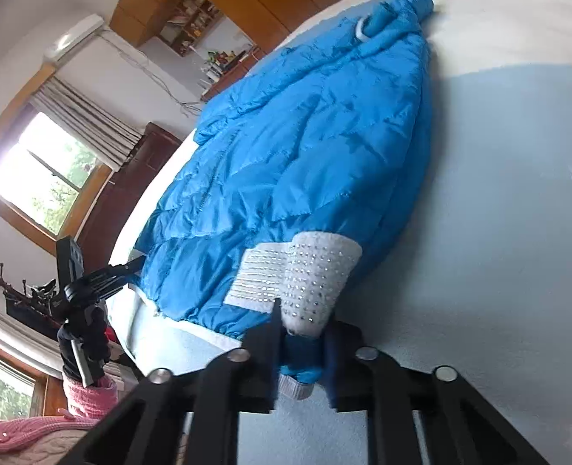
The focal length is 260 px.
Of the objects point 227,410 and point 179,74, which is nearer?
point 227,410

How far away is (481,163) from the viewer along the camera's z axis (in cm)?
9.6

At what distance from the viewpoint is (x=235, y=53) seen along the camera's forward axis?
2.820 metres

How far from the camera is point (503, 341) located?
0.196 ft

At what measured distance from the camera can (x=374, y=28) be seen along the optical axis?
22.4cm

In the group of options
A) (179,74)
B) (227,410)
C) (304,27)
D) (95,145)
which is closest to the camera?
(227,410)

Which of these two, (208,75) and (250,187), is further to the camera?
(208,75)

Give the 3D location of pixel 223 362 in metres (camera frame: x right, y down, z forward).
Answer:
(-0.020, 0.040, 0.072)

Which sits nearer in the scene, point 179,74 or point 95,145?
point 95,145

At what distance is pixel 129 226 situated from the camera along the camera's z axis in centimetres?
77.8

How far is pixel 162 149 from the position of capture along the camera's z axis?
253.8cm

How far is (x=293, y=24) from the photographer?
1770mm

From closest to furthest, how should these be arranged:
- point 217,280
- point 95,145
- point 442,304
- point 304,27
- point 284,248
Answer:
1. point 442,304
2. point 284,248
3. point 217,280
4. point 304,27
5. point 95,145

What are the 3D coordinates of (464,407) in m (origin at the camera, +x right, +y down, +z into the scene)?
(0.048, 0.048, 0.046)

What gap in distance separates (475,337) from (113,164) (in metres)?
2.859

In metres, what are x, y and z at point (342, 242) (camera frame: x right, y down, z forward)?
(0.022, 0.004, 0.101)

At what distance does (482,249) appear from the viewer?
8.1cm

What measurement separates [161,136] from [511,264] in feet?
10.054

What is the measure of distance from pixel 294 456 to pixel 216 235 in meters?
0.156

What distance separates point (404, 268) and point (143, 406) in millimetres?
111

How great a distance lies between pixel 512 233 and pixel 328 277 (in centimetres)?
7.8

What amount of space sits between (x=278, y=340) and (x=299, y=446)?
5.5 cm

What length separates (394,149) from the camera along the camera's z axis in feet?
0.382
